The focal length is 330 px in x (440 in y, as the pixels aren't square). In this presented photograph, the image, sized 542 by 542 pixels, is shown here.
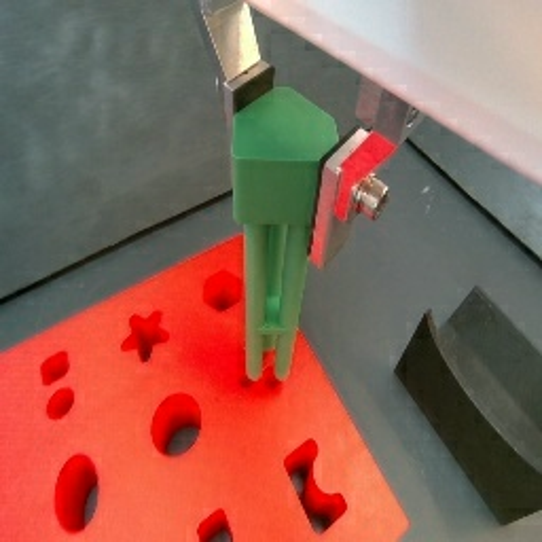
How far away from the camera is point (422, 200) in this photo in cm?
44.5

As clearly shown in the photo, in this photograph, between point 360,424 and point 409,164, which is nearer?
point 360,424

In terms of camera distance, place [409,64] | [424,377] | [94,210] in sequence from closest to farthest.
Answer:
[409,64] < [424,377] < [94,210]

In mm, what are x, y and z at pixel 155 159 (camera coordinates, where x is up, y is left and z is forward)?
(100, 128, 387)

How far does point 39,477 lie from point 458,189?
52.0cm

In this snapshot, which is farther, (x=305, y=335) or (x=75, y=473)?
(x=305, y=335)

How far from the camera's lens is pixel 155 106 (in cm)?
38.2

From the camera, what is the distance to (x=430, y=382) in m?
0.28

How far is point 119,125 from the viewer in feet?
1.21

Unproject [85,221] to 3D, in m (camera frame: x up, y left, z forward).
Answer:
(0.043, 0.197, 0.362)

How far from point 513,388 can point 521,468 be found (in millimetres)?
93

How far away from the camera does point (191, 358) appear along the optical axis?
263mm

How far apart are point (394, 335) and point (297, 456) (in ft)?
0.51

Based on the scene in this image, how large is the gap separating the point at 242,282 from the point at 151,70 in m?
0.22

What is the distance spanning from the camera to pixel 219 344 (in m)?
0.27

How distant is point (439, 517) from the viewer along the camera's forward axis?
0.26 meters

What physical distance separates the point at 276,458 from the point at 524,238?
38.1 centimetres

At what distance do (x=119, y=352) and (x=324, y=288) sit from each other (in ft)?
0.69

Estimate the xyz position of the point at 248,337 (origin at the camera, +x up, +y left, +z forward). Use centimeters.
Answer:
(-2.9, 1.0, 19.9)

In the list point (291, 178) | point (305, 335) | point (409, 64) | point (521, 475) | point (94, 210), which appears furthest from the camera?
point (94, 210)

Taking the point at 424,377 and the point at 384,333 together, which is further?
the point at 384,333

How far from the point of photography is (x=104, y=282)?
0.36m

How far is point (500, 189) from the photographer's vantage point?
1.383 feet
